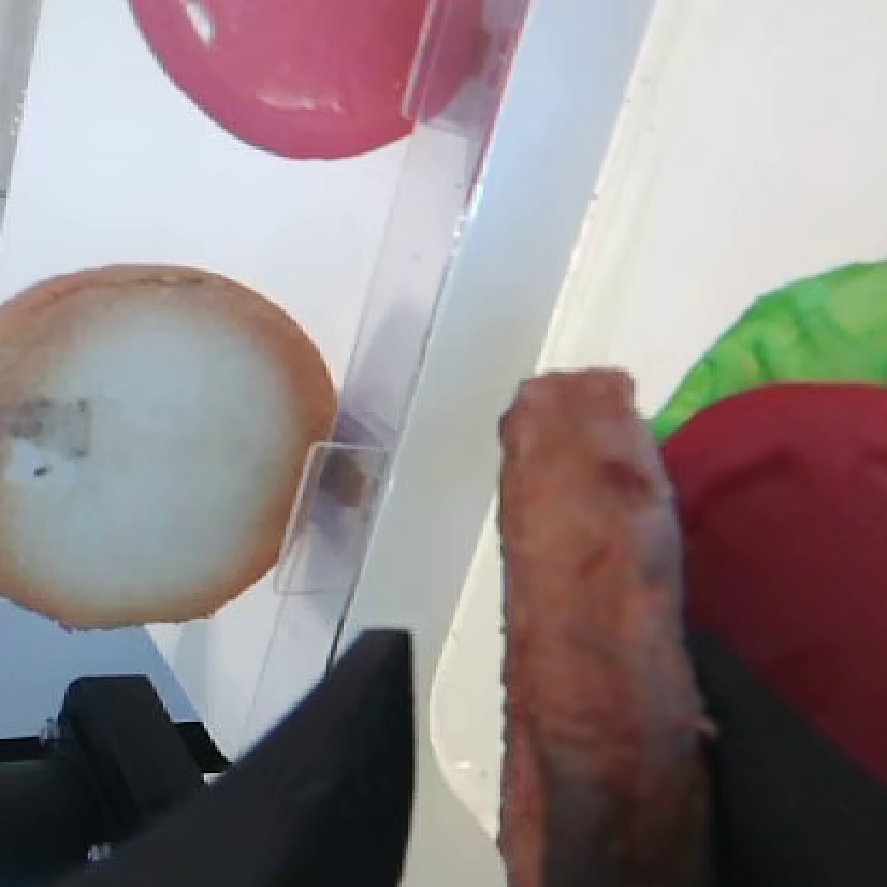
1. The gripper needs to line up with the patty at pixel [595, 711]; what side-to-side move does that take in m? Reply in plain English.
Probably 0.006 m right.
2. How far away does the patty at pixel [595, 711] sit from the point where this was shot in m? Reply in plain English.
Maybe 0.093 m.
